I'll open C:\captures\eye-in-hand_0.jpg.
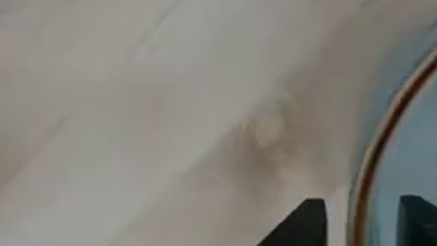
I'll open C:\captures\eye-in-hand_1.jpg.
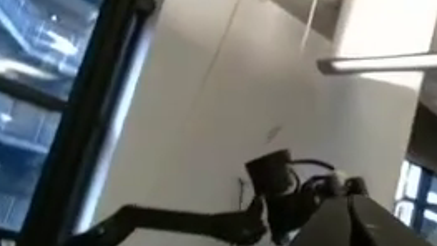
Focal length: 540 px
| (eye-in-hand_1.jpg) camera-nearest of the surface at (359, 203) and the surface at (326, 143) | surface at (359, 203) |
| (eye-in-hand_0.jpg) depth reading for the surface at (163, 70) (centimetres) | 21.3 |
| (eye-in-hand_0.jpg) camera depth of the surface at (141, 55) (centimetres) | 21.3 |
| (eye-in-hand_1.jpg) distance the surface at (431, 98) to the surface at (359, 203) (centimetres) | 538.5 |
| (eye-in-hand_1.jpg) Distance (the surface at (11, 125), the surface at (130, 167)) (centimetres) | 72.4 |
